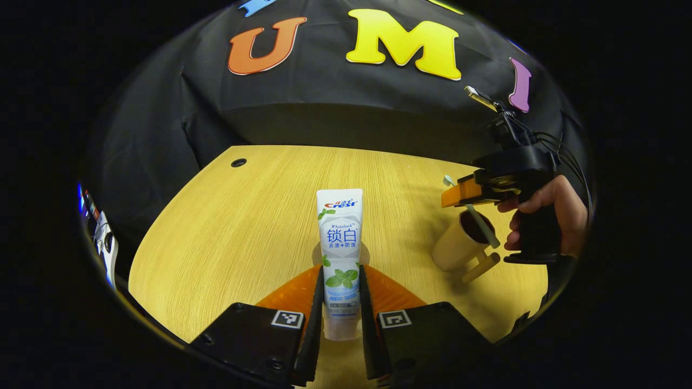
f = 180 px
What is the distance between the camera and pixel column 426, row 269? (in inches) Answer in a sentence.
The image puts pixel column 426, row 269 at a depth of 9 in.
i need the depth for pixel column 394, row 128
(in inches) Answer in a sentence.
The camera is separated from pixel column 394, row 128 by 19 in.
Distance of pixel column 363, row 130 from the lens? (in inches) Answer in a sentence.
From the lens, pixel column 363, row 130 is about 19 in away.
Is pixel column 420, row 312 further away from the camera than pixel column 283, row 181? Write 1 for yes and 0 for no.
0
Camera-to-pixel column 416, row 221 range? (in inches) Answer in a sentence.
Along the camera's viewing axis, pixel column 416, row 221 is 12 in out.
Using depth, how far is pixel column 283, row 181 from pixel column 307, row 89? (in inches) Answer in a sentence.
Pixel column 283, row 181 and pixel column 307, row 89 are 12 in apart.
